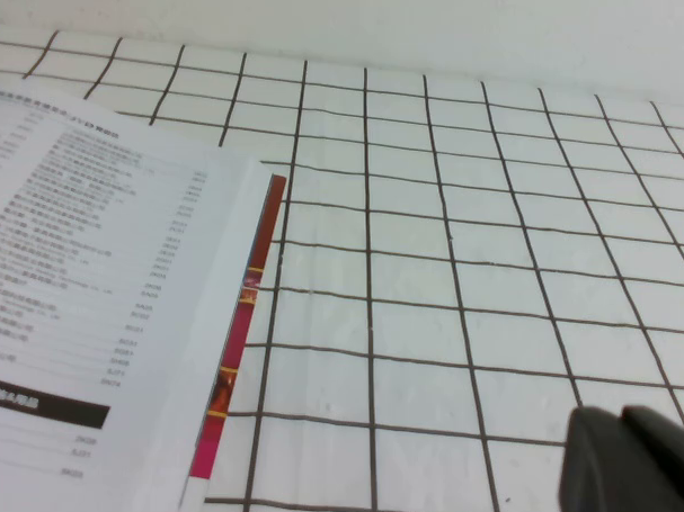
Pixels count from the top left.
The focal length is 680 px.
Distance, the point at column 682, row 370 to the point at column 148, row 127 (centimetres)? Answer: 33.8 centimetres
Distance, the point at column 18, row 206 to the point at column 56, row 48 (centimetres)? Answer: 20.5 centimetres
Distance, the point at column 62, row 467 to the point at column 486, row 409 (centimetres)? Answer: 17.5 centimetres
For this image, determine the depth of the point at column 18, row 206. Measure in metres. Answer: 0.357 metres
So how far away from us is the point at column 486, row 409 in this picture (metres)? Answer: 0.304 metres
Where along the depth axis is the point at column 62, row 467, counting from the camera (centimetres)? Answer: 25.0 centimetres
